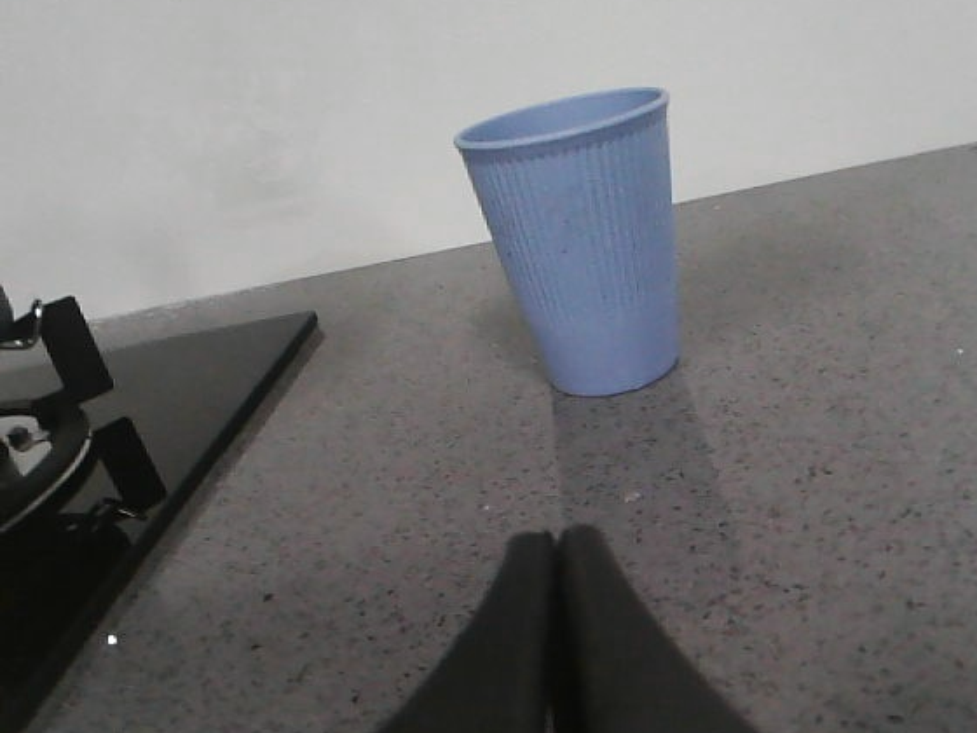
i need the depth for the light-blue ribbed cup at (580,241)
11.8 in
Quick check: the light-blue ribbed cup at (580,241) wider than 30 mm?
Yep
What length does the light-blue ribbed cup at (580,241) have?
4.8 in
